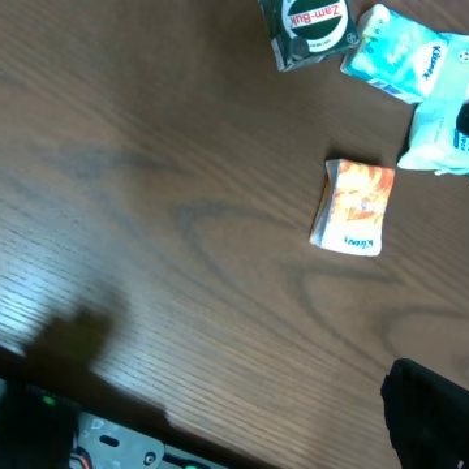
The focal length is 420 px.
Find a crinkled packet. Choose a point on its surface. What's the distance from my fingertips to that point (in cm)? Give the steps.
Where the fingertips would meet: pixel (171, 385), depth ~ 9.5 cm
Crinkled packet: pixel (360, 184), depth ~ 33.6 cm
Forward = object depth - fingertip depth = 33.6 - 9.5 = 24.1 cm
Right of the fingertips ~ 14.8 cm
Down from the fingertips ~ -7.5 cm
Distance = sqrt(forward**2 + right**2 + down**2) = sqrt(24.1**2 + 14.8**2 + (-7.5)**2) = 29.3 cm
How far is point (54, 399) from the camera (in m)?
0.315
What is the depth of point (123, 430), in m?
0.324
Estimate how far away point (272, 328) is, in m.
0.369
